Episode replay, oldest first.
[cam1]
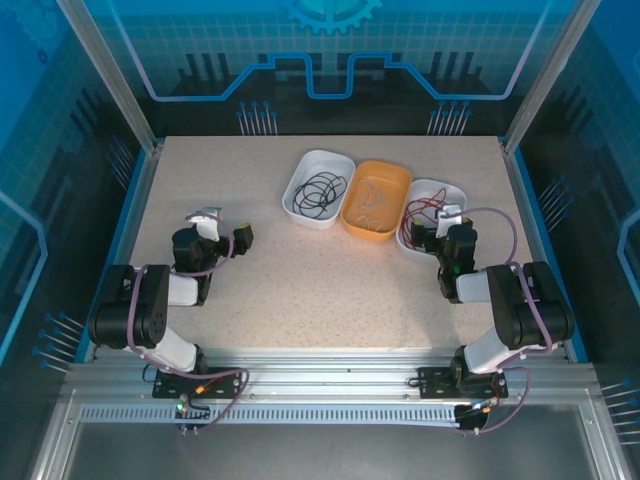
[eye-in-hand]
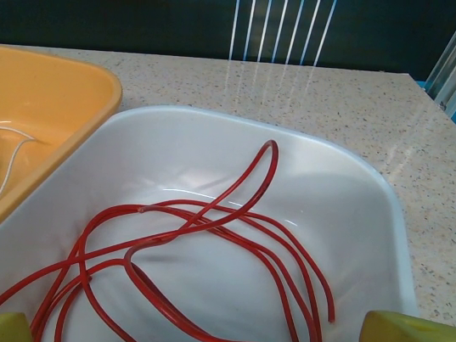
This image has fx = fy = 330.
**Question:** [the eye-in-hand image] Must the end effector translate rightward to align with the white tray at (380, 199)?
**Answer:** yes

